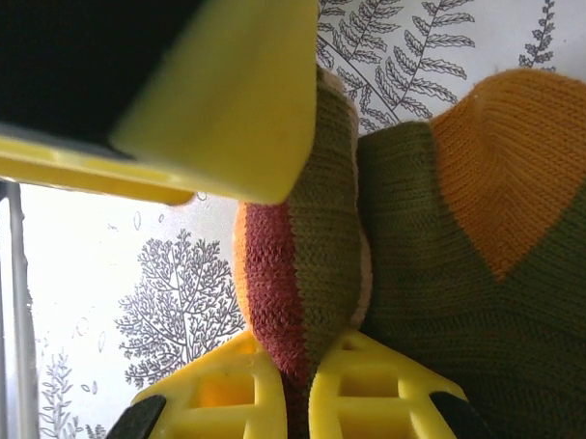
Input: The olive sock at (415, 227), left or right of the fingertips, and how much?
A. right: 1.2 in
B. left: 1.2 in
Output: A
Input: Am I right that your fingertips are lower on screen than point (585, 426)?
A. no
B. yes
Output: A
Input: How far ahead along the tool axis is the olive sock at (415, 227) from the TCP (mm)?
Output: 13 mm
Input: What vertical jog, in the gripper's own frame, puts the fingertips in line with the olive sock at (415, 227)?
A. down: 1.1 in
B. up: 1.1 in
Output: B
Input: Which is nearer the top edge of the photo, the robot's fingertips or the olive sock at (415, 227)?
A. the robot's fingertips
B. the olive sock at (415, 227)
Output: B
